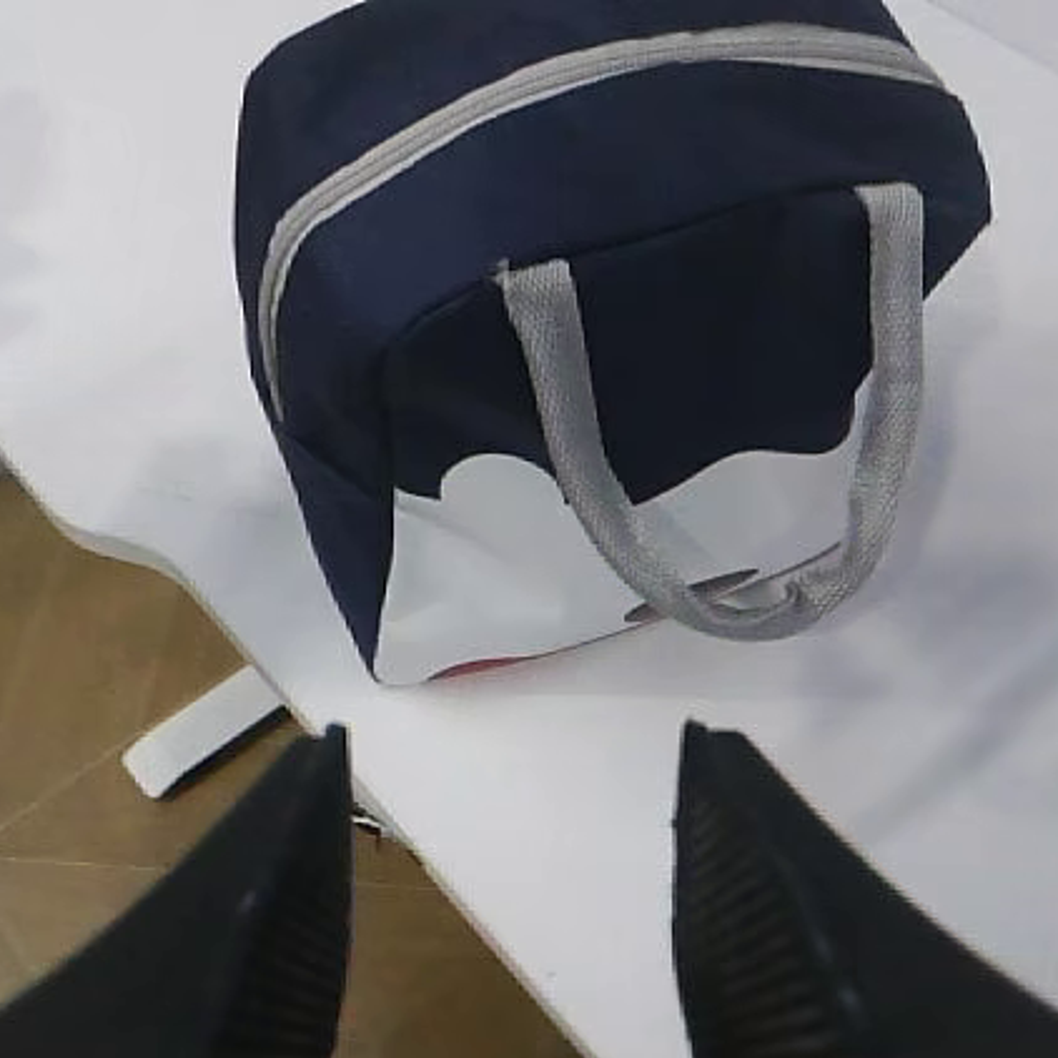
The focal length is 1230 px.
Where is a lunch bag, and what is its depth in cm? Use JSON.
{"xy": [585, 261], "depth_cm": 32.0}
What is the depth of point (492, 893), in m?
0.434
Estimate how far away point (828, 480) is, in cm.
40.9
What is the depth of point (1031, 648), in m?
0.487
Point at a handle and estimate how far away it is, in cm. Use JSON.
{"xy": [542, 294], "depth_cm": 31.7}
